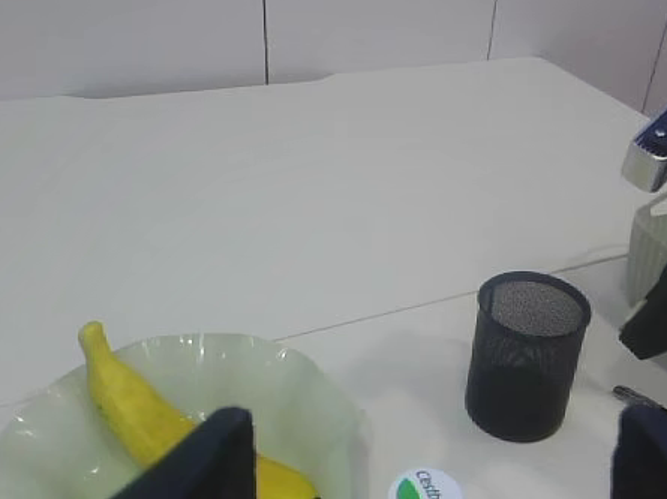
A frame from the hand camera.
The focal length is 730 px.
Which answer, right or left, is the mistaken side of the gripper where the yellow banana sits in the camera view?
right

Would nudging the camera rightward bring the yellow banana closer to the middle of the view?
no

